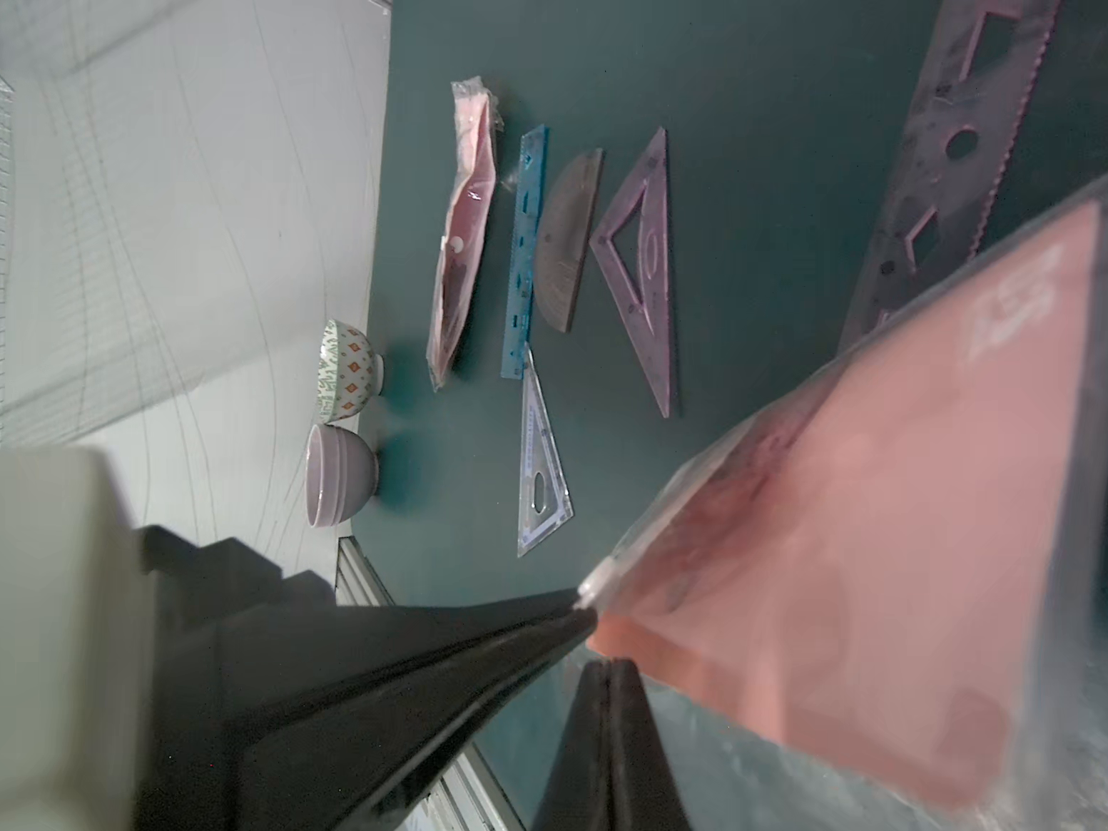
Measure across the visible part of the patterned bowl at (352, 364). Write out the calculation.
Actual span: about 9.6 cm
Opposite edges: (349, 415), (352, 328)
Apparent span = sqrt((352 - 349)^2 + (415 - 328)^2) = 87 px
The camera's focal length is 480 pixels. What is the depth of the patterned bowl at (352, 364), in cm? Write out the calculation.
Depth = focal length * actual span / apparent span = 480 * 9.6 / 87 = 53.0 cm
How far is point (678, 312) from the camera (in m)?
0.23
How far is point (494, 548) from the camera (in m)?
0.35
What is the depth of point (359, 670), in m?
0.09
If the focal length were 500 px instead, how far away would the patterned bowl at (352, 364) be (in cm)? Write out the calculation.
Depth = focal length * actual span / apparent span = 500 * 9.6 / 87 = 55.2 cm
